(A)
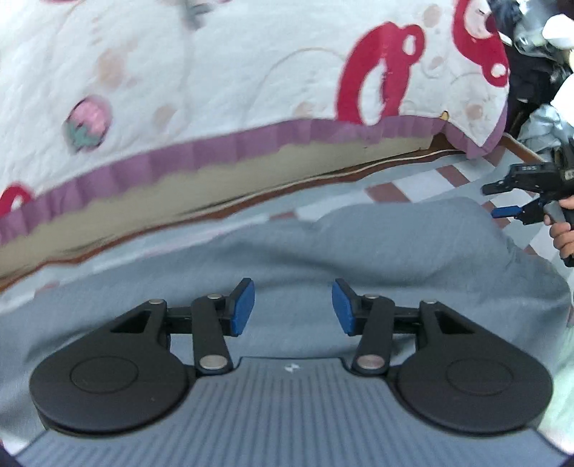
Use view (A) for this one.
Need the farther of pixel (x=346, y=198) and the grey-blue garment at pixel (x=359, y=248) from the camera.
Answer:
pixel (x=346, y=198)
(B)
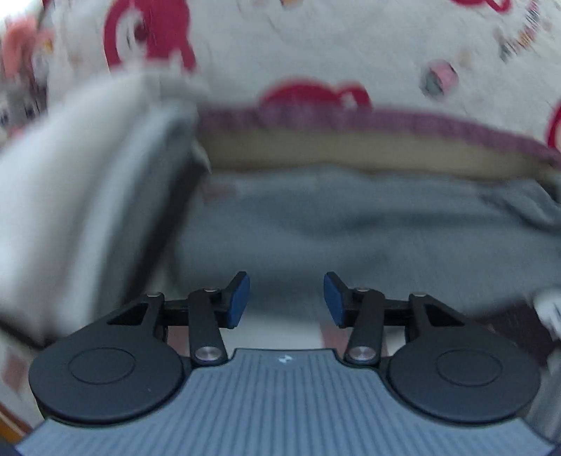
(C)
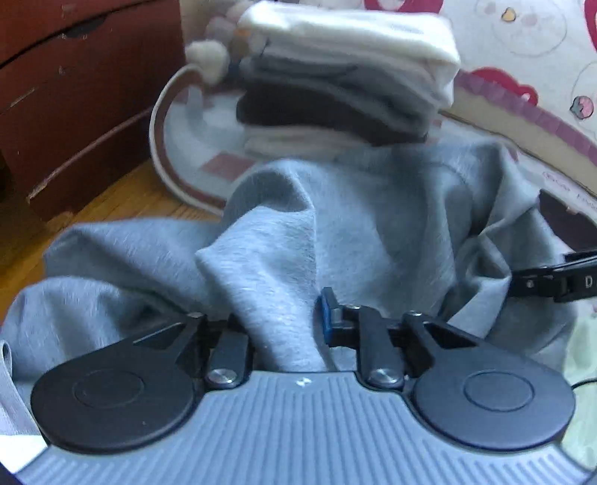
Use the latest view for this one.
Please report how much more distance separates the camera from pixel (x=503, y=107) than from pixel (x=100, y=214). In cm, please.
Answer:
12.3
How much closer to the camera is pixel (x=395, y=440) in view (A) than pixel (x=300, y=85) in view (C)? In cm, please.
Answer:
29.4
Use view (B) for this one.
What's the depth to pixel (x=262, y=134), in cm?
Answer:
44.3
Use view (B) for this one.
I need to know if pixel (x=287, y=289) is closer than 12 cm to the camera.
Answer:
no
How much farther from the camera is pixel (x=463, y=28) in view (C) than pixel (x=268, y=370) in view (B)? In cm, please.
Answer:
36.1
